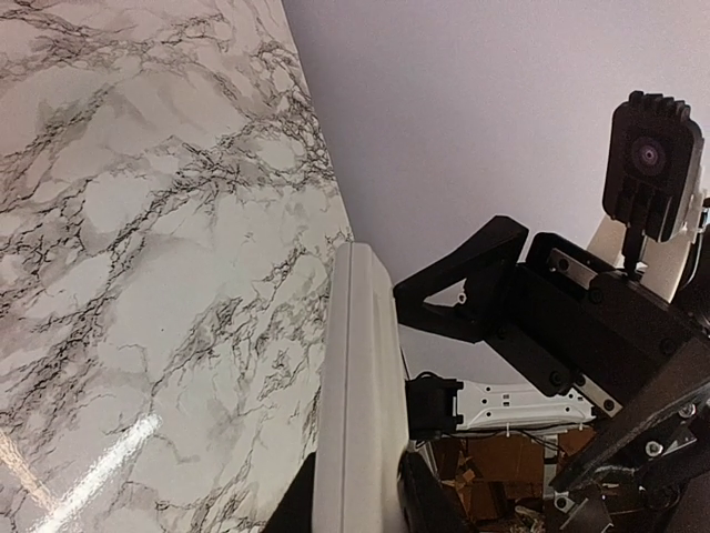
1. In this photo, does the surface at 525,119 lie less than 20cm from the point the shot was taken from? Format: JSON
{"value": false}
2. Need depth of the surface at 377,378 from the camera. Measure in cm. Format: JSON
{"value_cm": 8.9}
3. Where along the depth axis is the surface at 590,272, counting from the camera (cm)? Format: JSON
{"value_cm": 15.5}
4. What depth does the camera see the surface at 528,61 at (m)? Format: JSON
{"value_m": 0.467}
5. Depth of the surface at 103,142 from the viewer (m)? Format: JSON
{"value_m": 0.222}
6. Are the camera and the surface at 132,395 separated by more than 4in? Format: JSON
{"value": true}
